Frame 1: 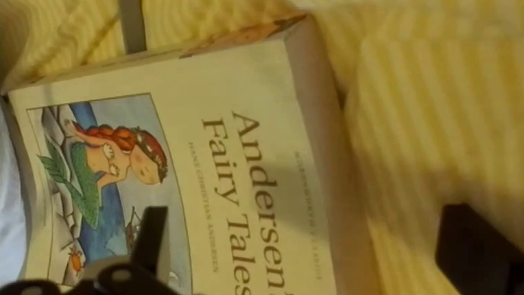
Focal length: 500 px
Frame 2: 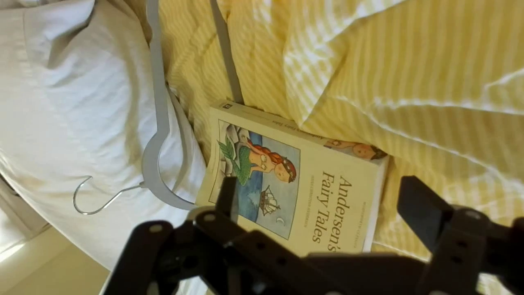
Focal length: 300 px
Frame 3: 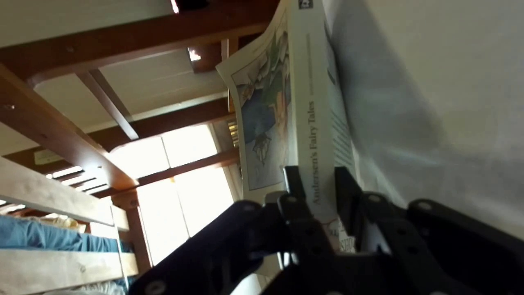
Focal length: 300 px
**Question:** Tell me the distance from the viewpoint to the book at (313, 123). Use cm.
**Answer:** approximately 16.4 cm

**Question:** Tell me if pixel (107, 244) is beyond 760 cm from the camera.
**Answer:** nope

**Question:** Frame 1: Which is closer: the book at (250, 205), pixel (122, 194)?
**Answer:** the book at (250, 205)

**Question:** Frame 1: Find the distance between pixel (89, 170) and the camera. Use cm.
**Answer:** approximately 25.7 cm

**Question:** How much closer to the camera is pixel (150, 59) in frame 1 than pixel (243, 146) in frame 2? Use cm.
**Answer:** 12.0 cm

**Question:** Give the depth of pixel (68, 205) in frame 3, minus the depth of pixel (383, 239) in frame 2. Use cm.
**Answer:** 265.4 cm

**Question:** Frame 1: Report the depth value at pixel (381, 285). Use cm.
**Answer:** approximately 20.0 cm

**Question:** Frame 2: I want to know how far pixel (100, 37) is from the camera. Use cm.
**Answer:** approximately 30.0 cm

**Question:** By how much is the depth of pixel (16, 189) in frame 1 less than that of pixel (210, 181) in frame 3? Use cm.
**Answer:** 436.4 cm

